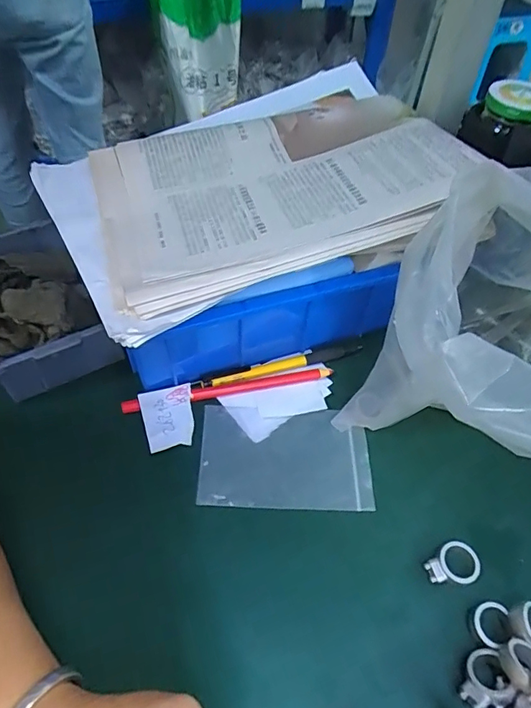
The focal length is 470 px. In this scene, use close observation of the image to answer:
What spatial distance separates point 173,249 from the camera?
1.101 feet

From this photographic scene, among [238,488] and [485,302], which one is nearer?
[238,488]

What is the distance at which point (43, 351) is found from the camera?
1.119 ft

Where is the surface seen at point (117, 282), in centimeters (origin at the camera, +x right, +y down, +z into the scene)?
(-10.2, -5.0, 32.8)

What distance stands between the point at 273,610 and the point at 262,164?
1.083 feet

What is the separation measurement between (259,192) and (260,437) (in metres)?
0.189

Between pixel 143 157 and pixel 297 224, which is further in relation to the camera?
pixel 143 157

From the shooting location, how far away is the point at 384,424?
0.356m

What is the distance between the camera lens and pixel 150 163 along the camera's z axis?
0.416m

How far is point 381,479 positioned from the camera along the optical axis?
348 mm

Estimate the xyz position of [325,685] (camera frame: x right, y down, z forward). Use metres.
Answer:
(0.035, 0.191, 0.273)

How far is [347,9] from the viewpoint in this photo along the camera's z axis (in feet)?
4.659

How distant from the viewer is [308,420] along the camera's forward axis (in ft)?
1.227

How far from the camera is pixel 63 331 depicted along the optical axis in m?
0.361

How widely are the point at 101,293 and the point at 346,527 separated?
0.235 m

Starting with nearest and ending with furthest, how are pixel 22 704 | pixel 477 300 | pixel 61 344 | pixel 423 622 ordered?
pixel 22 704 → pixel 423 622 → pixel 61 344 → pixel 477 300

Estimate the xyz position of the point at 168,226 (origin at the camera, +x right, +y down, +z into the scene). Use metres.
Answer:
(-0.072, -0.094, 0.351)

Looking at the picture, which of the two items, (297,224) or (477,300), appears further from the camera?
(477,300)

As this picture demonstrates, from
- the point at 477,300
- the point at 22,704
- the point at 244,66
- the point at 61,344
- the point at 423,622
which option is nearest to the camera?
the point at 22,704

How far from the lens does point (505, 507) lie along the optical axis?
0.338 metres

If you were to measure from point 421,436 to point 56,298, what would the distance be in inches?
11.79

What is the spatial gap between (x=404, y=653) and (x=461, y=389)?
16.7 centimetres

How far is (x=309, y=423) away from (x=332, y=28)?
155.5 centimetres
